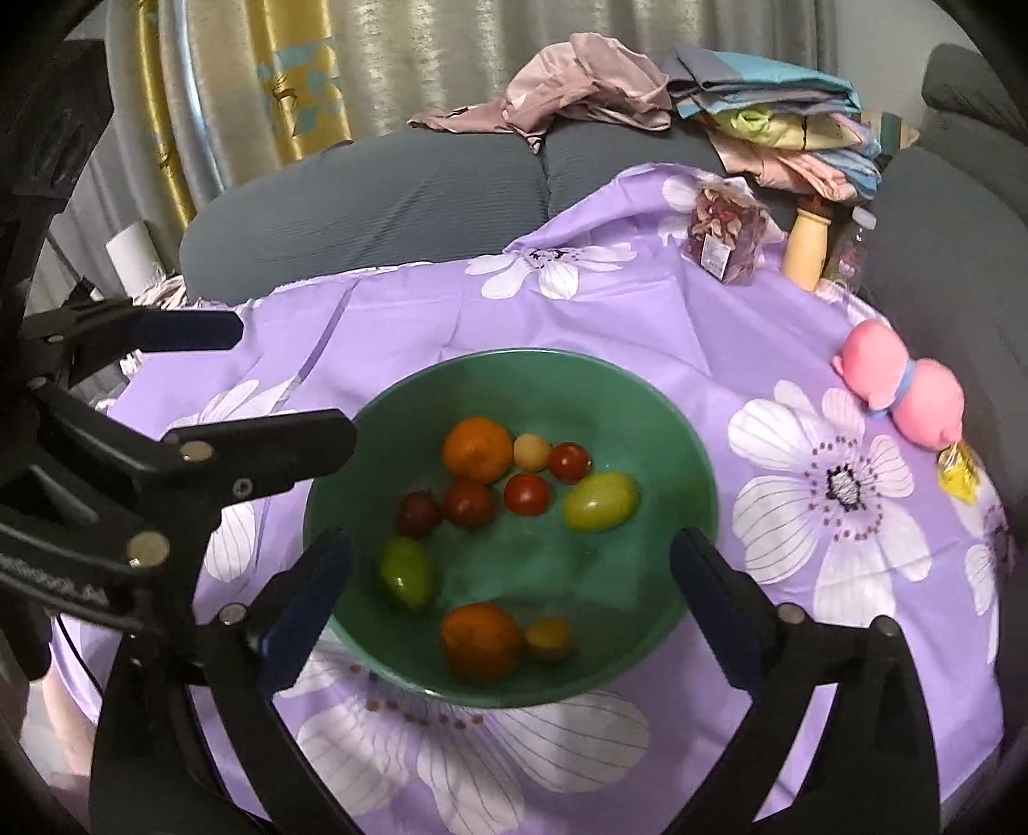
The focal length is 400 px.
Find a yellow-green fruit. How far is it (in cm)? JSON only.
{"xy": [601, 501], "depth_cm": 22.2}
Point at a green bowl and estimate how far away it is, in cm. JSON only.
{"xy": [514, 360], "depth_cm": 25.0}
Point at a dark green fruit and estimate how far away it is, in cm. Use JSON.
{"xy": [405, 572], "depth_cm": 20.0}
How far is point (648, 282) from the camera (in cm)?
39.7
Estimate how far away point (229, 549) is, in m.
0.25
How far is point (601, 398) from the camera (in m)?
0.24
